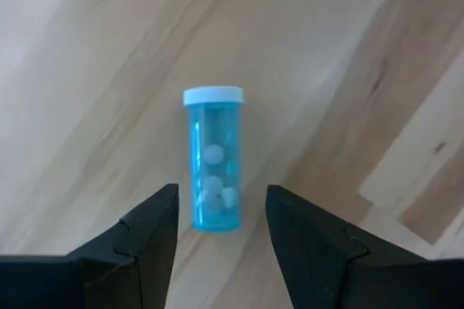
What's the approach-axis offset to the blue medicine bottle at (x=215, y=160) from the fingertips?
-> 2.3 centimetres
